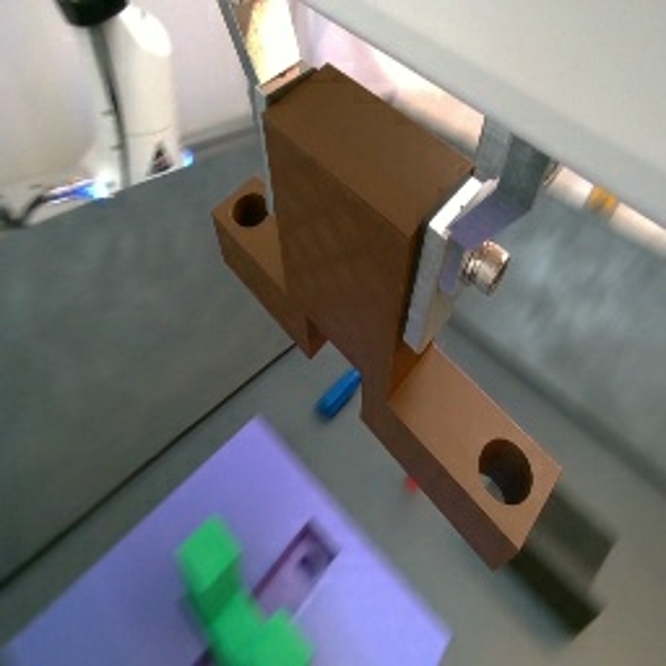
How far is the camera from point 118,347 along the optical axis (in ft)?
1.360

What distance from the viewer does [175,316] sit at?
1.490 feet

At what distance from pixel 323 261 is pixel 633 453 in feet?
1.855

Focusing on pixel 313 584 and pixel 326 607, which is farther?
pixel 313 584

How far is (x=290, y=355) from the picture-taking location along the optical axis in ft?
1.822

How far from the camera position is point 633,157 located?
0.190 feet

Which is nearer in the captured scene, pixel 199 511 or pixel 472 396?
pixel 472 396

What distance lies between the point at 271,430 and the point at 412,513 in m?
0.173

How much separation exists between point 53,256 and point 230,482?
233mm

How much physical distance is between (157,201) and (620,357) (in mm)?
606

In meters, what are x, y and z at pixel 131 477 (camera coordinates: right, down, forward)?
(-0.201, 0.110, 0.421)

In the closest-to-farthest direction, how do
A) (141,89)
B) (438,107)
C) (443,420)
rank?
(443,420), (141,89), (438,107)

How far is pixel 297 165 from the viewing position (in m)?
0.130

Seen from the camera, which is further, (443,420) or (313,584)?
(313,584)

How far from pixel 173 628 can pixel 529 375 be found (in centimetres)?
51.2

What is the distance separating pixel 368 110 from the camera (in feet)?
0.430

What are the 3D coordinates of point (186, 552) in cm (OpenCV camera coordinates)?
(-9.5, 11.1, 27.7)

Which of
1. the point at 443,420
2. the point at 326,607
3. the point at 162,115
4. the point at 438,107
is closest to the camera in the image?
the point at 443,420

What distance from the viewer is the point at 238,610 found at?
11.88 inches

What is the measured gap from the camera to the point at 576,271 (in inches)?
22.88

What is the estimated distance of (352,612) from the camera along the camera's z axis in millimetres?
321

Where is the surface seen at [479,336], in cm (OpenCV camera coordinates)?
(23.7, 0.1, 62.2)

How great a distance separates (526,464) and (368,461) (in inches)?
12.81
